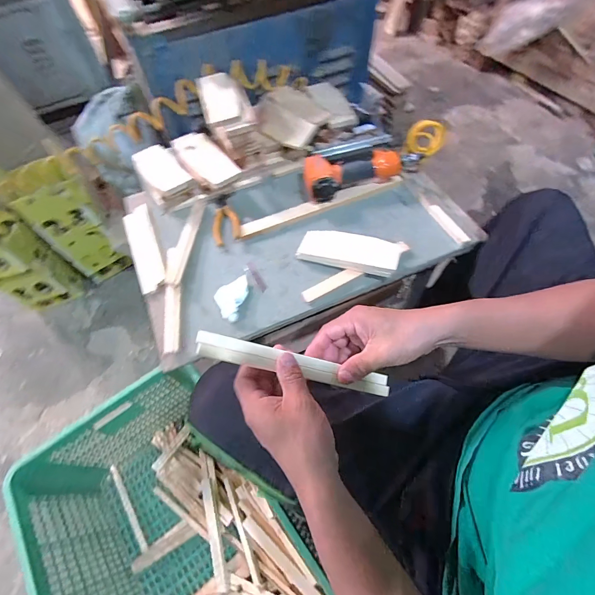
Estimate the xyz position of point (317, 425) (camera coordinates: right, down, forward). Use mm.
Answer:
(19, 123, 302)

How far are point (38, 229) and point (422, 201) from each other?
1.096m

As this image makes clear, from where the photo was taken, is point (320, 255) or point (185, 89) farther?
point (185, 89)

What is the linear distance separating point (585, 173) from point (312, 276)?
147.2 centimetres

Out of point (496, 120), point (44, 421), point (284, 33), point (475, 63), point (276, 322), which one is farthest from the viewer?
point (475, 63)

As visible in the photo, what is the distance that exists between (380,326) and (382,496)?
0.660 ft

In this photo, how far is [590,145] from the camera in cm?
138.0

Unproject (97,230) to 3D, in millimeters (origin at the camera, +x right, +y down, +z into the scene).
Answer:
(-663, -221, 1054)

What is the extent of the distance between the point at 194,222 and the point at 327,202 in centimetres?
29.4

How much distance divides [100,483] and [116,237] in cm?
76.9

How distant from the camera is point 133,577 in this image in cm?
72.3

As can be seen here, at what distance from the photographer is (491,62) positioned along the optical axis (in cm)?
162.2

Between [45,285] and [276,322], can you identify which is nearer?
[276,322]

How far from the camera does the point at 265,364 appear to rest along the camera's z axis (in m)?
0.340

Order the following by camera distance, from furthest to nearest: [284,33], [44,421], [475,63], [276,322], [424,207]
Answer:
[475,63], [44,421], [284,33], [424,207], [276,322]

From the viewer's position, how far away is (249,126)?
0.633 metres

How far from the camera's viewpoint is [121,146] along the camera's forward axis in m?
0.959

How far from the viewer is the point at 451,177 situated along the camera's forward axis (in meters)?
1.393

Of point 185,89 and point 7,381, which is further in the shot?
point 7,381

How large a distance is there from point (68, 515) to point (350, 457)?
0.684 m

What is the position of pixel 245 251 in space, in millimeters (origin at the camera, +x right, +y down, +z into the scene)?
(-107, -93, 648)

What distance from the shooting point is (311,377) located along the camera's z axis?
0.358m

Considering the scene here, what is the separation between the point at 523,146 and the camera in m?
1.460
